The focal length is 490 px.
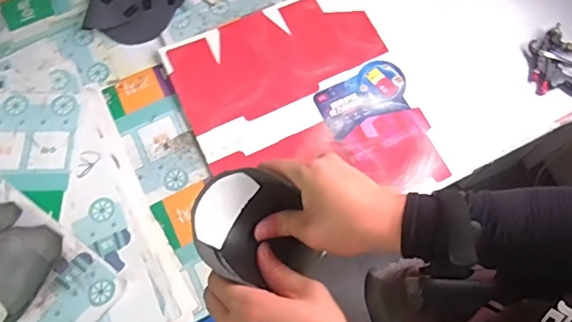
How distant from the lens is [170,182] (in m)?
0.88

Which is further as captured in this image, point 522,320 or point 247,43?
point 247,43

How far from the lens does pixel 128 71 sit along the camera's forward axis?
3.139 feet

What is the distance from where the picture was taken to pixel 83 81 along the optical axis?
95.3 cm

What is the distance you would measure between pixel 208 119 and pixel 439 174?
42.4cm

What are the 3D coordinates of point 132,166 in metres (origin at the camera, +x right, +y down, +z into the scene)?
(-0.259, 0.006, 0.895)

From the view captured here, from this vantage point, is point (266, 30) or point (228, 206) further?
point (266, 30)

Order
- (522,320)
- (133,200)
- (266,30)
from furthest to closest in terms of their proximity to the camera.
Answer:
(266,30) > (133,200) > (522,320)

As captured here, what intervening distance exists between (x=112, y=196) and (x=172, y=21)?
0.35m

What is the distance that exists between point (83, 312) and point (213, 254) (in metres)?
0.49

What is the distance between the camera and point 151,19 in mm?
975

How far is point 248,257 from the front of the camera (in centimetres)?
42.7

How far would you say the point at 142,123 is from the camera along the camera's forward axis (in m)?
0.92

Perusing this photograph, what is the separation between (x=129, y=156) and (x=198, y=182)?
0.436ft

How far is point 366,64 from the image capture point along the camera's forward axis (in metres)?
0.92

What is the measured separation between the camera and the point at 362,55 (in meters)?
0.93

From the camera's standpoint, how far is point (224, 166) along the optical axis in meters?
0.88

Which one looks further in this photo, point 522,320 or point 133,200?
point 133,200

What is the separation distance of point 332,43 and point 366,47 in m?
0.07

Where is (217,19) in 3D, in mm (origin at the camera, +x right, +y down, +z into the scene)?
(-131, -281, 982)

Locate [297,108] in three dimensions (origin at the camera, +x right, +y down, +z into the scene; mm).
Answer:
(25, -98, 899)

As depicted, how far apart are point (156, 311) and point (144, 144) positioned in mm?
283

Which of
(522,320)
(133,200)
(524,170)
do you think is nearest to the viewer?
(522,320)
